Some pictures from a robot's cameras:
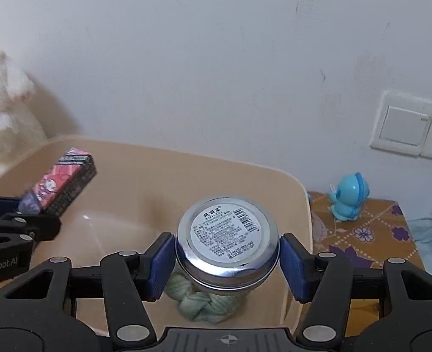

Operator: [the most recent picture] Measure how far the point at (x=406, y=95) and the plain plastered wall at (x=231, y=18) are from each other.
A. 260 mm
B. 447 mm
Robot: A
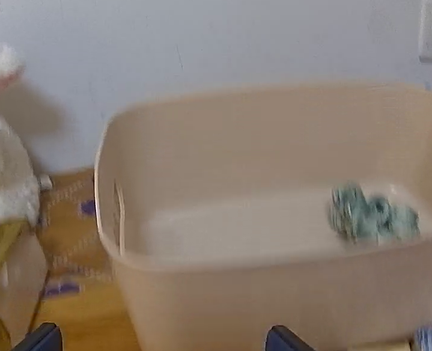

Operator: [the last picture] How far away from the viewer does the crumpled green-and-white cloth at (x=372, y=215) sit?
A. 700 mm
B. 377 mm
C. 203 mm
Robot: B
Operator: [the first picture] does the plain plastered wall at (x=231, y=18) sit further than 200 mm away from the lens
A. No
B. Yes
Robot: B
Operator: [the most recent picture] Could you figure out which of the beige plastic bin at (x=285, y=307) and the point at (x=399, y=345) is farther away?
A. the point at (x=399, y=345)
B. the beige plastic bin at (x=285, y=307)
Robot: A
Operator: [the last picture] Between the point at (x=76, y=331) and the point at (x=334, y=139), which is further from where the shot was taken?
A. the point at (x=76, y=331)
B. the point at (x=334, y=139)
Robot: B
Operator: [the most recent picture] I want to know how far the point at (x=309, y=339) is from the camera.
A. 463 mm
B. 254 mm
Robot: B
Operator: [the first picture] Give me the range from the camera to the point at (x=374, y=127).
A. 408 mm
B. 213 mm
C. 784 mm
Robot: A
